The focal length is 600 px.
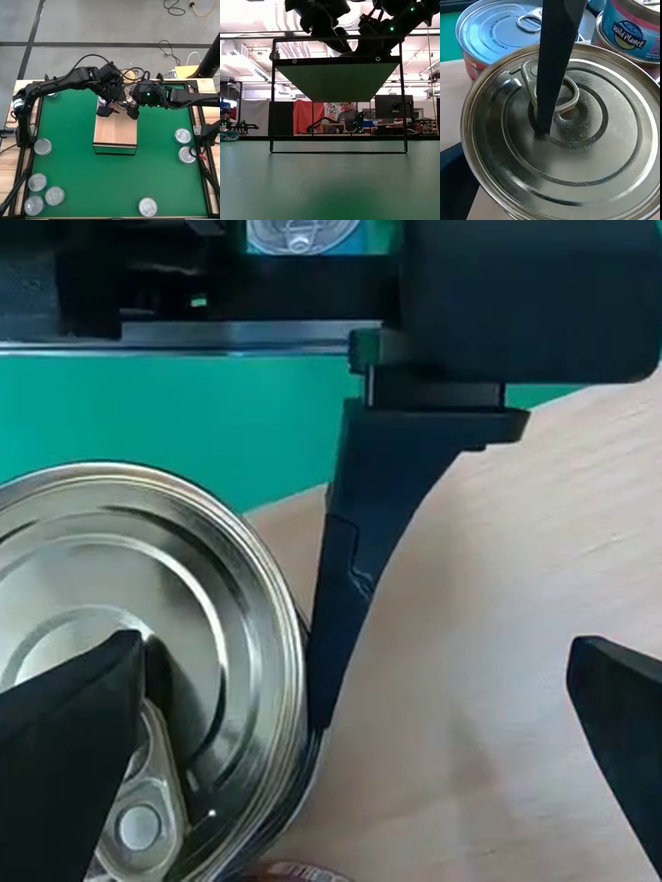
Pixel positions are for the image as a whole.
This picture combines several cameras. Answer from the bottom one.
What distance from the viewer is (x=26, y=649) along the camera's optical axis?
0.113 m

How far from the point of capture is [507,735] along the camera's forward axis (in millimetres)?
186

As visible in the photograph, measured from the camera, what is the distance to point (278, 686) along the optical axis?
11.0 centimetres

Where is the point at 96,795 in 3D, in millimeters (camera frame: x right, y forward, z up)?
(-35, 86, -36)

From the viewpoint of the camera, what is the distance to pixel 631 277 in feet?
0.265

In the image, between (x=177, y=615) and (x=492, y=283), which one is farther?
(x=177, y=615)

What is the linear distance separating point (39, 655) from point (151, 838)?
0.042m

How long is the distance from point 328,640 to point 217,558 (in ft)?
0.091

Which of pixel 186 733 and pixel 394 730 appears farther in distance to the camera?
pixel 394 730

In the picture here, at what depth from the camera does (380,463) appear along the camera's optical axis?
10.5 cm

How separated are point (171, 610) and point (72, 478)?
0.034 meters

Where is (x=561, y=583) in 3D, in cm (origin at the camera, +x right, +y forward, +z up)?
(7.5, 19.7, -1.1)

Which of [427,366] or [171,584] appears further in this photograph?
[171,584]

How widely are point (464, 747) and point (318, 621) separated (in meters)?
0.092

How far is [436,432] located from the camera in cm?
10.1

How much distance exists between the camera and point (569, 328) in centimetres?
8.4

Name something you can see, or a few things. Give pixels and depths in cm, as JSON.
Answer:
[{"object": "silver-topped tin", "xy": [26, 598], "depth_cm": 11.5}]

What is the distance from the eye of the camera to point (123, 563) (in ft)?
0.380
